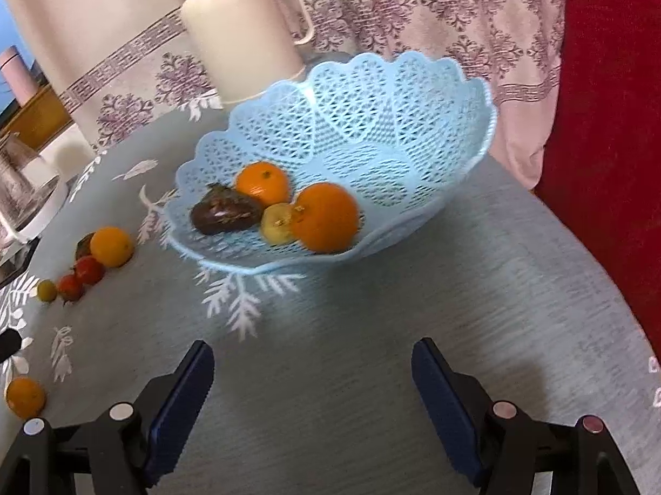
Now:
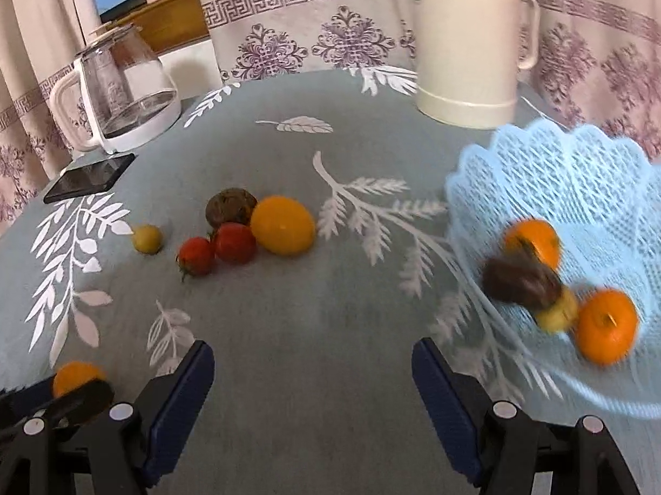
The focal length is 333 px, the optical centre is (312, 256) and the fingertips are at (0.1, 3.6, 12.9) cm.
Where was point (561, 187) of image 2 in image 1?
[312, 126]
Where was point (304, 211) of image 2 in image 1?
[121, 231]
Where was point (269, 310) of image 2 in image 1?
[112, 306]
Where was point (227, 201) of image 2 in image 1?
[83, 244]
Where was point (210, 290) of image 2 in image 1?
[80, 306]
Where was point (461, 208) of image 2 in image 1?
[201, 184]
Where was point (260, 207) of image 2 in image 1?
[93, 240]
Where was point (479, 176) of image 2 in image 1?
[220, 153]
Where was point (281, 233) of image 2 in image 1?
[108, 251]
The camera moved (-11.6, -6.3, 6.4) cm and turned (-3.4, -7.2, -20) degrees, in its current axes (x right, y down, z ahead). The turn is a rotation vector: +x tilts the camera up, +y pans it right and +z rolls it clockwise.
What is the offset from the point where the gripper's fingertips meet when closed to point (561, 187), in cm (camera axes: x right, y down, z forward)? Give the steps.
Same point in image 1: (312, 126)
Lens distortion: too large to triangulate
Depth ~ 19.7 cm
Right of the camera ~ 19.0 cm
Down from the camera ~ -5.2 cm
From the fingertips = (right, down, depth) - fingertips = (19.0, -5.2, 19.7) - (0.1, 3.6, 12.9) = (18.9, -8.8, 6.8) cm
Between the fingers? no
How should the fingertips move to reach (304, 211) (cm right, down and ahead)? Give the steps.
Same point in image 1: (121, 231)
Lens distortion: too large to triangulate
Depth ~ 21.8 cm
Right of the camera = (x - centre x) * depth / focal length = (304 - 312) * 21.8 / 333 = -0.5 cm
Down from the camera = (y - centre y) * depth / focal length = (211 - 256) * 21.8 / 333 = -2.9 cm
From the fingertips = (right, down, depth) - fingertips = (-0.5, -2.9, 21.8) - (0.1, 3.6, 12.9) = (-0.6, -6.5, 8.9) cm
Between the fingers? no
